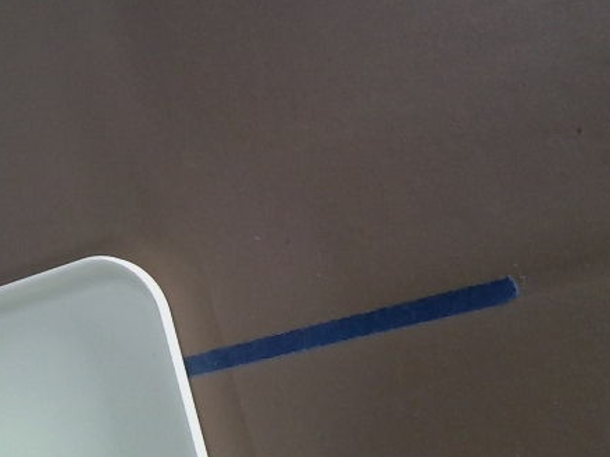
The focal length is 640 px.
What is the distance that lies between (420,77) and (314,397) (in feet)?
0.475

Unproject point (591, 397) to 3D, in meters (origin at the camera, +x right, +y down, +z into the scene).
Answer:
(0.110, 0.065, 0.253)

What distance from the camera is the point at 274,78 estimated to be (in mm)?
287

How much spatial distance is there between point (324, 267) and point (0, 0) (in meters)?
0.220

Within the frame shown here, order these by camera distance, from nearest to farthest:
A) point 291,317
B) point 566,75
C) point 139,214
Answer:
point 566,75, point 291,317, point 139,214

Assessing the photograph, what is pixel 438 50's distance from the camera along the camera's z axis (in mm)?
268

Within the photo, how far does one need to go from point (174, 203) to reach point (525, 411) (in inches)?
6.94

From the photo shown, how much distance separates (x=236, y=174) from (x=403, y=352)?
0.352 feet

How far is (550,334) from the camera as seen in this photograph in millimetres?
257

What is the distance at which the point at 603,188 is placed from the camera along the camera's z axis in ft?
0.824

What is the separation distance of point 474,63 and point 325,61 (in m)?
0.062

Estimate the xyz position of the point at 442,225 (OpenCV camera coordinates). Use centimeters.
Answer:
(5.6, -0.1, 26.8)

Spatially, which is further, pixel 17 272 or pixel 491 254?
pixel 17 272

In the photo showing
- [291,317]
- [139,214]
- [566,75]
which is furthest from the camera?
[139,214]

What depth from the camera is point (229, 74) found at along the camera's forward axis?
293mm

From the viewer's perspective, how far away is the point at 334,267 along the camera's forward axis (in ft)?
0.918

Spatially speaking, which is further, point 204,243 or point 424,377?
point 204,243

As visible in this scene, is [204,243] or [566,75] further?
[204,243]

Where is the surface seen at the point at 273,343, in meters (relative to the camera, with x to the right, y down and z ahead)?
(-0.014, 0.052, 0.287)

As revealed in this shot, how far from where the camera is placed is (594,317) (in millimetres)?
253

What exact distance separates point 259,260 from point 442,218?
3.24 inches

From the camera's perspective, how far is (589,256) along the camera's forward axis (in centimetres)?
25.3

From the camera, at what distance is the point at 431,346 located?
269mm
